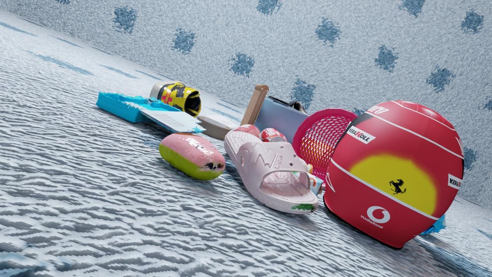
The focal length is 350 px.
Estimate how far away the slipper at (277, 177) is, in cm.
56.9
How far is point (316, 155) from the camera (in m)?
1.046
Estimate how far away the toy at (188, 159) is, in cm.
50.1
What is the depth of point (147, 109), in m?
0.742
